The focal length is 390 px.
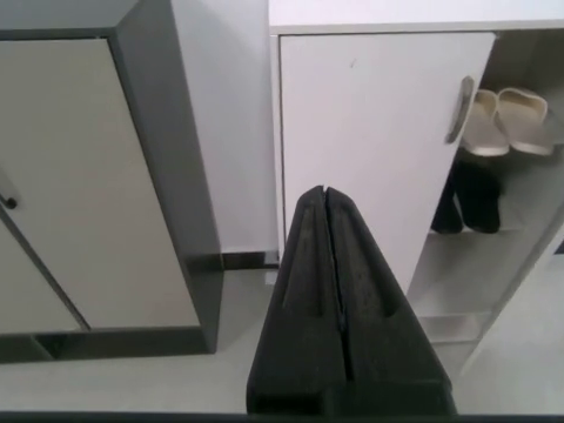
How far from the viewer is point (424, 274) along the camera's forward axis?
3.286ft

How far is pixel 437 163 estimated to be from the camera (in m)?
0.603

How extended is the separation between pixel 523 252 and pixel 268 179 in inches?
24.20

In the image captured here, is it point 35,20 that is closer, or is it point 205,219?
point 35,20

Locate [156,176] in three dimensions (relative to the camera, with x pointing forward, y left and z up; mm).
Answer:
(618, 199, 55)

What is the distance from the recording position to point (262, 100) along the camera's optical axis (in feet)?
2.793

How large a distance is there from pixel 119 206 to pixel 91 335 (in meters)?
0.539

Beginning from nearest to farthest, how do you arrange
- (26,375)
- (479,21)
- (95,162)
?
1. (479,21)
2. (95,162)
3. (26,375)

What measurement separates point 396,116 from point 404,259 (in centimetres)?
32.7

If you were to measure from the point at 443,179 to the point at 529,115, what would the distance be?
0.223m

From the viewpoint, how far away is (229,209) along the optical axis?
107.3 centimetres

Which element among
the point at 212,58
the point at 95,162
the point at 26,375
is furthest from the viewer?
the point at 26,375

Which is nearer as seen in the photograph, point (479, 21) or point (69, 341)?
point (479, 21)

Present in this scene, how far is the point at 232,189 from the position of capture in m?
1.023

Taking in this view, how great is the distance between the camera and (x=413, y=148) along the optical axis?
0.583 metres

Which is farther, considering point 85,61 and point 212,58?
point 212,58

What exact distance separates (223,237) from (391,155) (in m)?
0.676

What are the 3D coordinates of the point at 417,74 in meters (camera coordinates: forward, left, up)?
(0.504, -0.179, 0.181)

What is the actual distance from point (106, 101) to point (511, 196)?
2.743ft

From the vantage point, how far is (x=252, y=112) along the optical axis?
34.40 inches

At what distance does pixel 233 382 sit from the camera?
972 mm

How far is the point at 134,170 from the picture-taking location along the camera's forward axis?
60.4 centimetres

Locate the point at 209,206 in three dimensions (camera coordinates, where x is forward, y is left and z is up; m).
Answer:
(1.024, 0.191, 0.013)
